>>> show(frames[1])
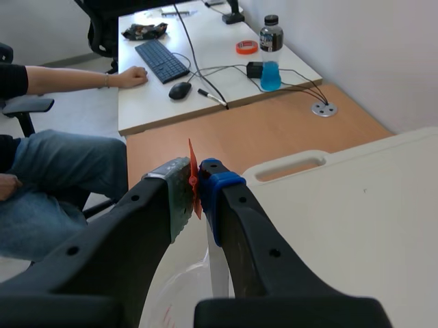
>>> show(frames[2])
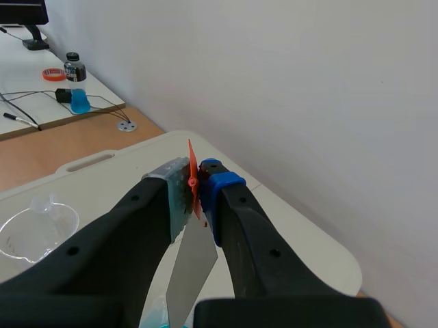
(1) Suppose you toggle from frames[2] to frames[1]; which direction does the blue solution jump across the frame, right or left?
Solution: right
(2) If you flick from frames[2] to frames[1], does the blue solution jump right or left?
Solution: right
